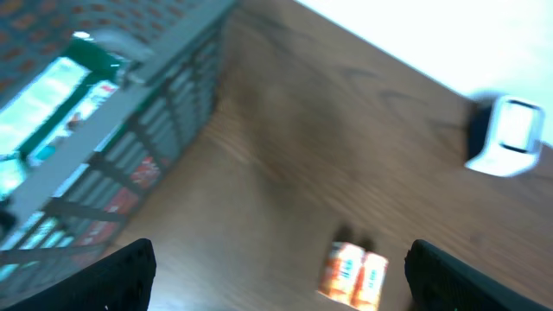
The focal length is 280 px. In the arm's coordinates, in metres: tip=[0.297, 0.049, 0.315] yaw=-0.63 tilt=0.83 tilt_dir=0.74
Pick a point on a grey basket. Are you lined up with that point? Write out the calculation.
Grey basket: at (70, 206)
Where the gripper would land, going straight down: (228, 256)
Gap right in the image ≈ -0.134 m
Gap up in the image ≈ 0.035 m
Image right, in the arm's axes = (cos(yaw), sin(yaw)) = (cos(-0.63), sin(-0.63)) = (0.808, -0.589)
Image up, in the arm's axes = (-sin(yaw), cos(yaw)) = (0.589, 0.808)
Move = gap right * image right + gap up * image up = -0.134 * (0.808, -0.589) + 0.035 * (0.589, 0.808) = (-0.088, 0.107) m
Target = tip + move = (0.297, 0.049) + (-0.088, 0.107) = (0.209, 0.156) m
Distance to move = sqrt((-0.088)^2 + 0.107^2) = 0.139 m
Lined up (within 0.02 m)? 0.139 >= 0.02, so no
